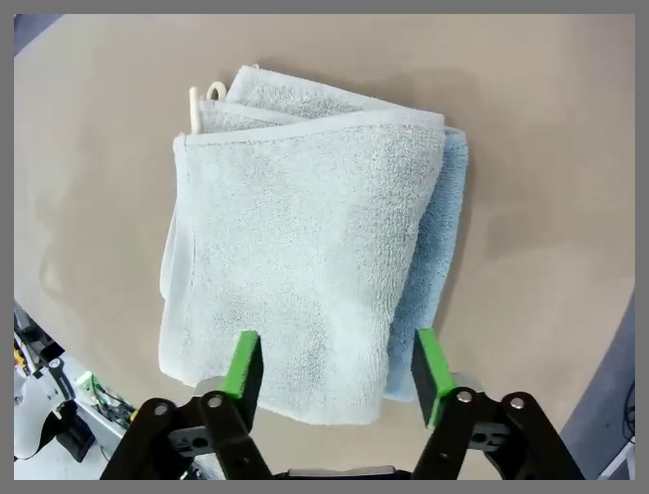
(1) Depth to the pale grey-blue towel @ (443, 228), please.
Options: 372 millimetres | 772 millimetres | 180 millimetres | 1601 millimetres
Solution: 180 millimetres
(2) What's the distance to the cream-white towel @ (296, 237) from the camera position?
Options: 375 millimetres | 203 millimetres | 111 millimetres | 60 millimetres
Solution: 203 millimetres
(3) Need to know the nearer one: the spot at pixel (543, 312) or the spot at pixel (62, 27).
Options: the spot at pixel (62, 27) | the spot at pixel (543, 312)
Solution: the spot at pixel (543, 312)
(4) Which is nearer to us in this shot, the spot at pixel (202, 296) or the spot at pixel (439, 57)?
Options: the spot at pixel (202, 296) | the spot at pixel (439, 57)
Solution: the spot at pixel (439, 57)
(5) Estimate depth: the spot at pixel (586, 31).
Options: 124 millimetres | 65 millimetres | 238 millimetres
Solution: 124 millimetres
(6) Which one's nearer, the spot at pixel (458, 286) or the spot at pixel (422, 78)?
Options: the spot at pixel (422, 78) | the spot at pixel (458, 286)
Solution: the spot at pixel (422, 78)
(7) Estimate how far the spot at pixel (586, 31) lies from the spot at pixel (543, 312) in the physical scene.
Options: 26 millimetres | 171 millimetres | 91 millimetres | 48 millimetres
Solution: 171 millimetres
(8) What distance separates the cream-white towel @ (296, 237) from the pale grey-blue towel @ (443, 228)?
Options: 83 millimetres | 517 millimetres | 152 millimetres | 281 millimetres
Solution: 83 millimetres
